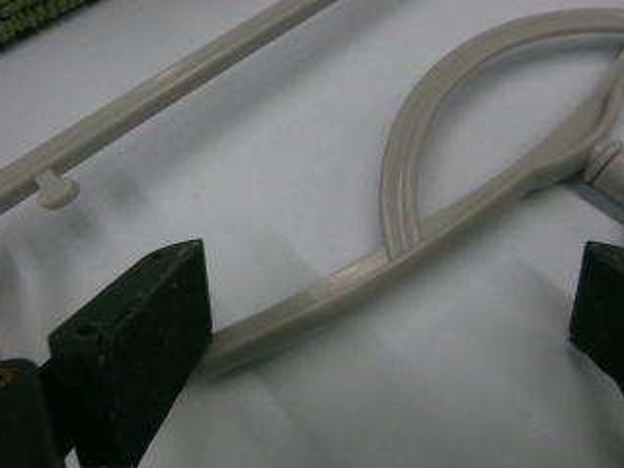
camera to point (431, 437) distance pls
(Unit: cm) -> I'd say 8.9 cm.
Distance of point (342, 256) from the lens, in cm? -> About 11.3 cm from the camera.
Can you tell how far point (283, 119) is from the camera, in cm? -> Somewhere near 13.9 cm.
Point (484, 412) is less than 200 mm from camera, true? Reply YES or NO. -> YES.
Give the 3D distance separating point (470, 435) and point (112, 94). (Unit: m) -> Looks like 0.158 m.
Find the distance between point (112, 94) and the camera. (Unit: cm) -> Maybe 15.9 cm.
